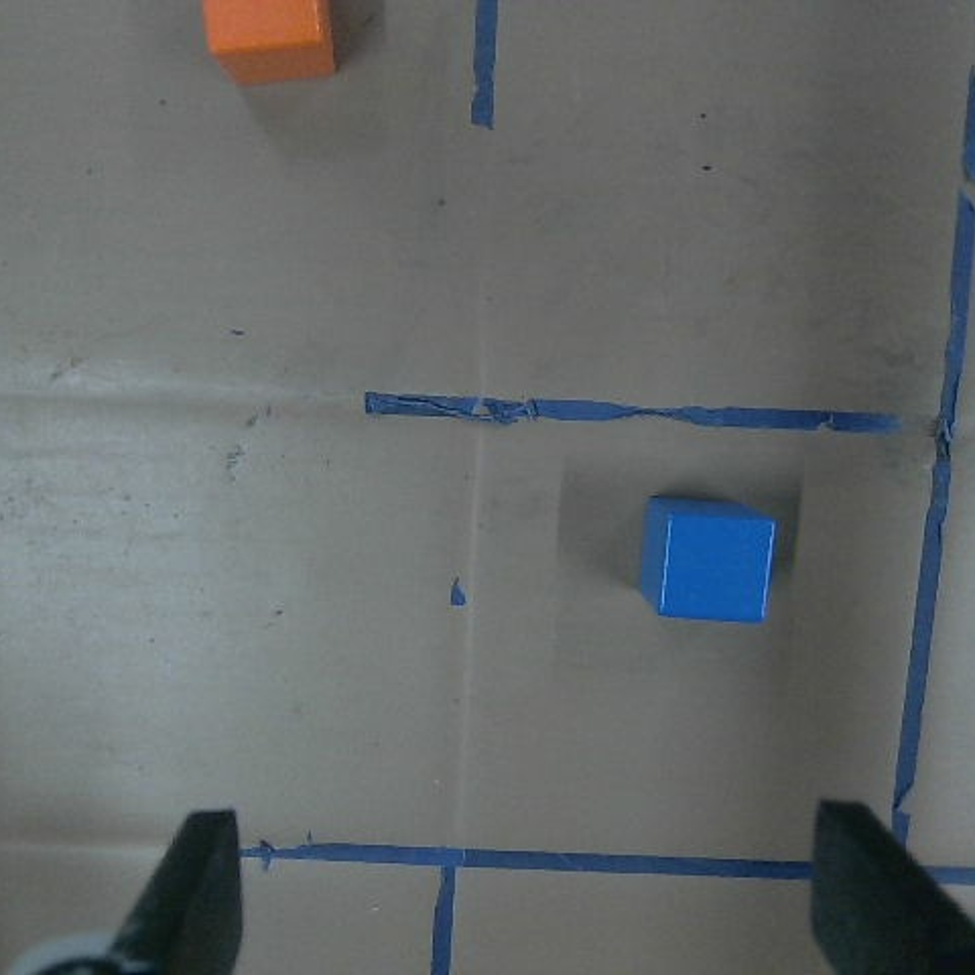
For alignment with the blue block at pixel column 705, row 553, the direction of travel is right.
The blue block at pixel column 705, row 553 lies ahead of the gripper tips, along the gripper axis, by 27.0 centimetres.
